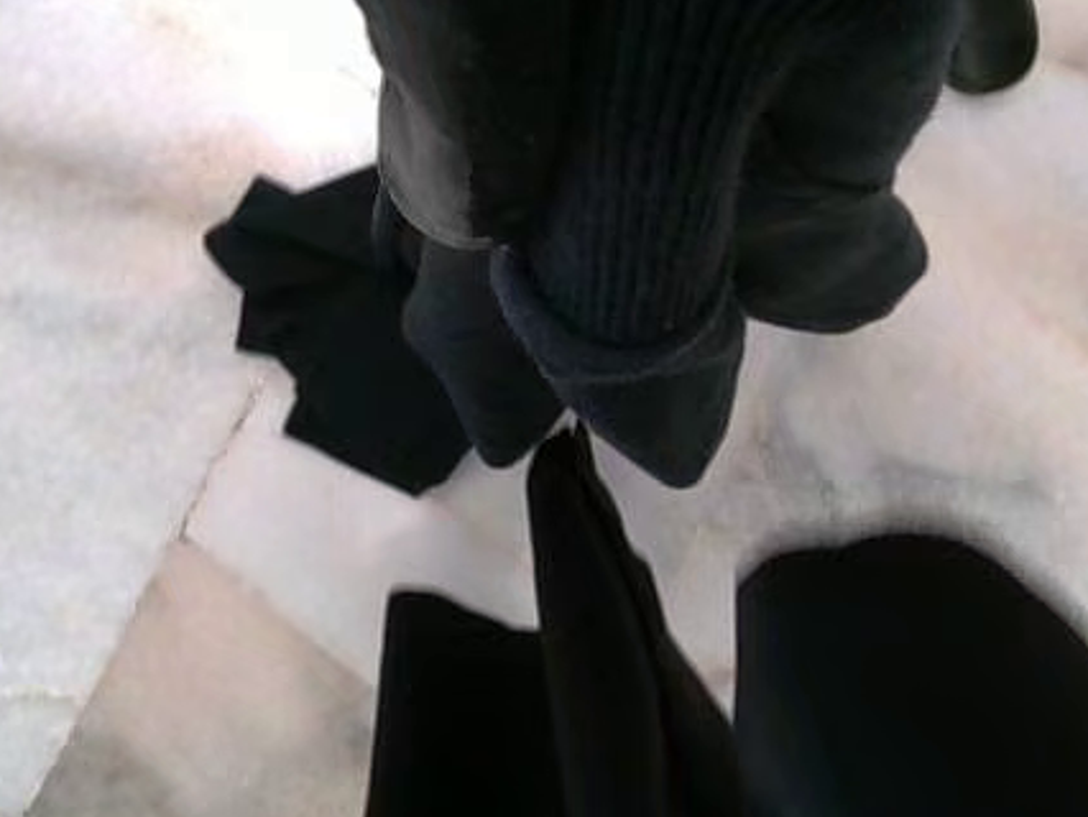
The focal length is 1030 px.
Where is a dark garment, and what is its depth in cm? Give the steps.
Pixel: (320, 312)
Endpoints: (282, 190), (381, 478)
Apparent size = √((381 − 282)² + (478 − 190)²) = 305 px
Physical size ≈ 17.3 cm
Depth = focal length × physical size / apparent size = 1030 × 17.3 / 305 = 58.4 cm
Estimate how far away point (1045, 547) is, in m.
0.600
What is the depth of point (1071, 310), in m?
0.596
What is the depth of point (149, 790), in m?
0.595
